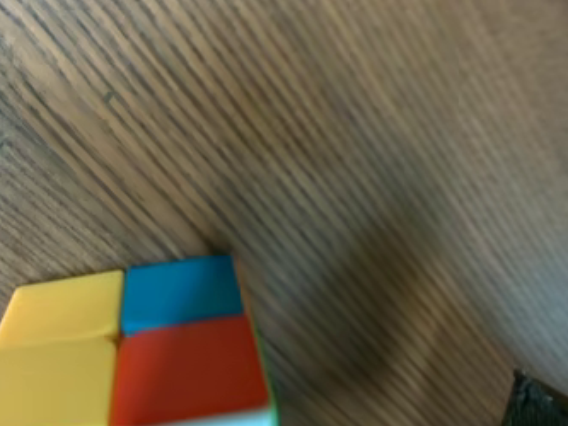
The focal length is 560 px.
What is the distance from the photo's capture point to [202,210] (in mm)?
125

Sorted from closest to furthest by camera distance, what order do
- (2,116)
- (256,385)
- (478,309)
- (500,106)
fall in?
(256,385) → (2,116) → (500,106) → (478,309)

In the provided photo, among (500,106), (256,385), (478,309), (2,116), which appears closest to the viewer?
(256,385)

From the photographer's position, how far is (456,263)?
14.5 centimetres

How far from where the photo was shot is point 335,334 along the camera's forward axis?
14.6cm

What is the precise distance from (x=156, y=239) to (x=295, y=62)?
0.050m

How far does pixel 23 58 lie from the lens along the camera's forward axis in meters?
0.105

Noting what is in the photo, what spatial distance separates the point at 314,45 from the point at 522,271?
83 millimetres

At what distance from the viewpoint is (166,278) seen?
120 mm

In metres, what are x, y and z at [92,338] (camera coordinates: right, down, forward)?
(-0.036, 0.023, 0.101)

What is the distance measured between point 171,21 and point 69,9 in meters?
0.020

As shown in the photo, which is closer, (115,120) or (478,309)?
(115,120)

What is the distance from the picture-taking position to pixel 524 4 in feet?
0.400

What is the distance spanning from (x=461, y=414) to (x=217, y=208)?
9.9 cm

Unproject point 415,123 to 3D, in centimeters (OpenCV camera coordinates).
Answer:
(2.9, -2.0, 12.7)

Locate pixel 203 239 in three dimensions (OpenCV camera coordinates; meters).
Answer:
(-0.019, 0.006, 0.128)

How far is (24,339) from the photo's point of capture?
0.101 metres

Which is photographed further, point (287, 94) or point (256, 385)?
point (287, 94)

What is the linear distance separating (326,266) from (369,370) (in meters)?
0.036

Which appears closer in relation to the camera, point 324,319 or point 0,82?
point 0,82

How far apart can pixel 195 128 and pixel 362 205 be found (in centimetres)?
4.4

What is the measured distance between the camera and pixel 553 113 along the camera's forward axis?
134 millimetres

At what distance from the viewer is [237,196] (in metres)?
0.125
